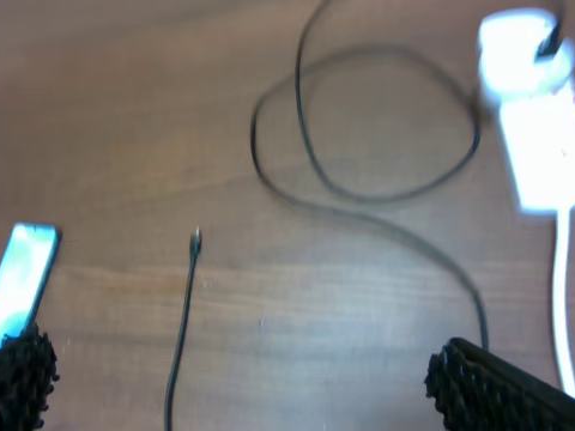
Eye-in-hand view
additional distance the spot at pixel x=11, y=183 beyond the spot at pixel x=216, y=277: 11 centimetres
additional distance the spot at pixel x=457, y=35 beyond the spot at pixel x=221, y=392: 8 centimetres
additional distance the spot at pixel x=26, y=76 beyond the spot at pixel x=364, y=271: 21 centimetres
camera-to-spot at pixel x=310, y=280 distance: 38 centimetres
